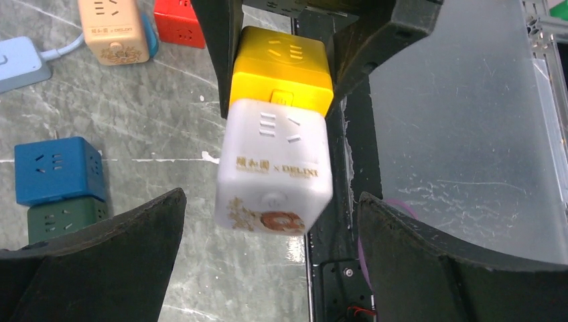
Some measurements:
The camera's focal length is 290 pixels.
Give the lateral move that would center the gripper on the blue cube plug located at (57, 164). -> Approximately 21.7 cm to the left.
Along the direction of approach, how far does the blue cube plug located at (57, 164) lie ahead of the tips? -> 9.4 cm more.
